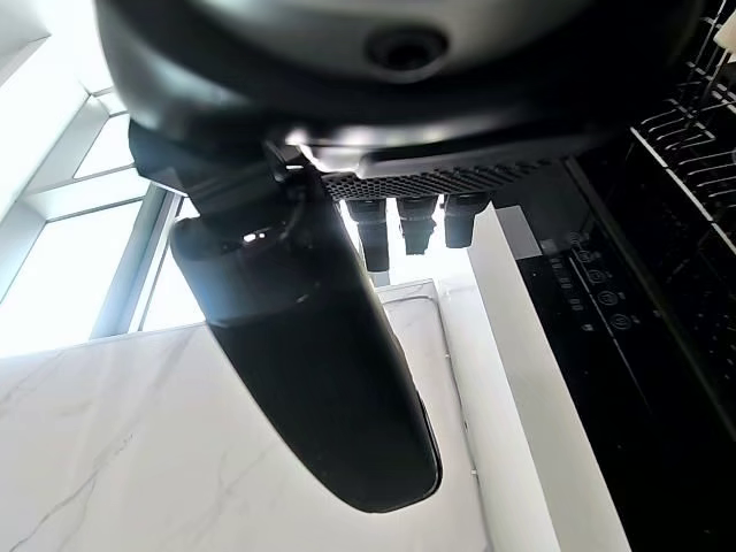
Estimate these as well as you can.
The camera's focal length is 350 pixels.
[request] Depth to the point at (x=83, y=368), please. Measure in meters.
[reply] Around 0.957 meters.
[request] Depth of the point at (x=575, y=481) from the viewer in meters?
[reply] About 0.242 meters.
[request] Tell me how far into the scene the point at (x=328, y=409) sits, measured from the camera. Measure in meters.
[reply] Its depth is about 0.077 meters.
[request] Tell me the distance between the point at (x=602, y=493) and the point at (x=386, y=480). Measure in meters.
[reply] Estimated: 0.229 meters.
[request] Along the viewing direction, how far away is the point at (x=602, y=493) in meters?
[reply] It's roughly 0.234 meters from the lens.
